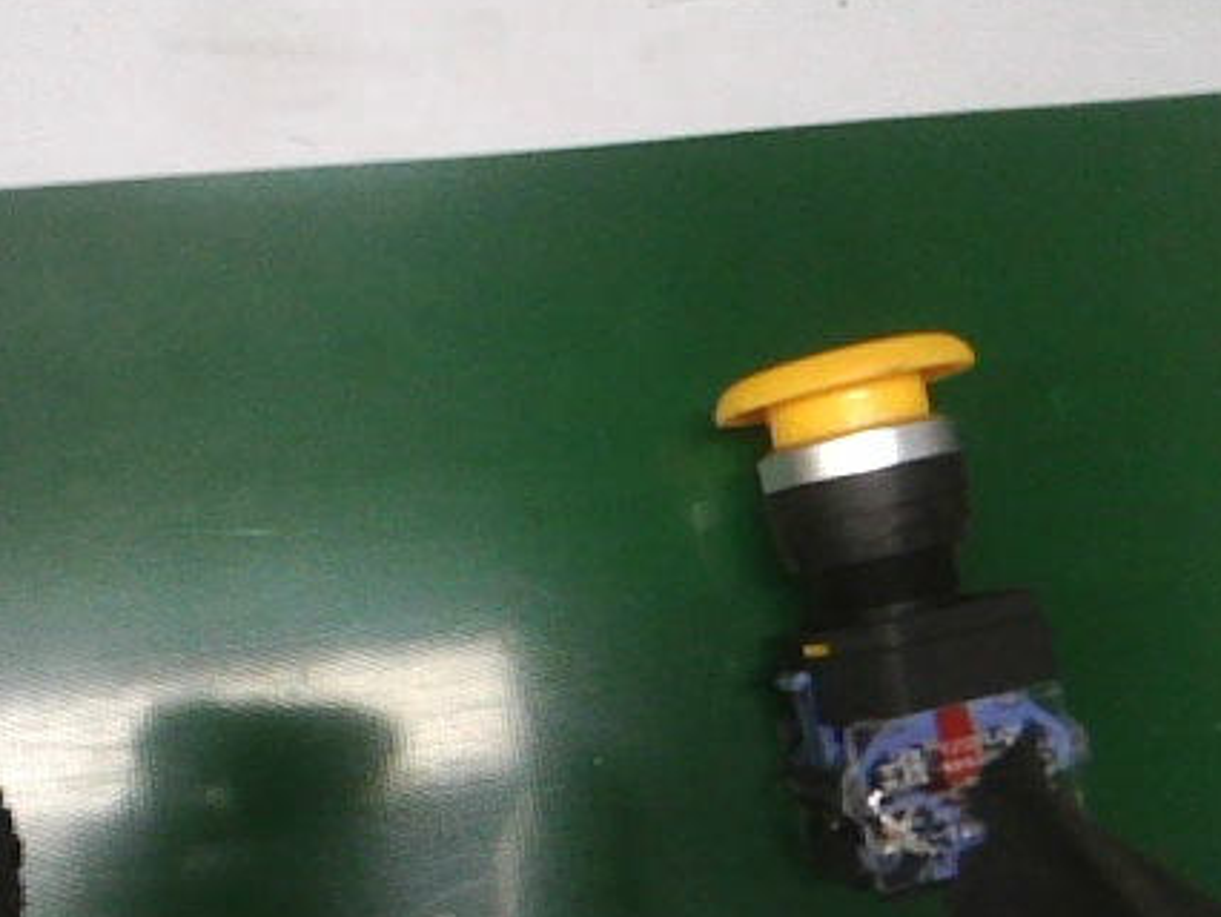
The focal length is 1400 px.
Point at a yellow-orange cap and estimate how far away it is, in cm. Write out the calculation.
Position in the image: (861, 385)
Edges: (717, 421), (974, 360)
Apparent size = √((974 − 717)² + (421 − 360)²) = 264 px
True size ≈ 3.9 cm
Distance from the camera = focal length × true size / apparent size = 1400 × 3.9 / 264 = 20.7 cm
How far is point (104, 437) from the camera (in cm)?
22.1
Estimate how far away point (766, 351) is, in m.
0.238
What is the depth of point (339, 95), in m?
0.299
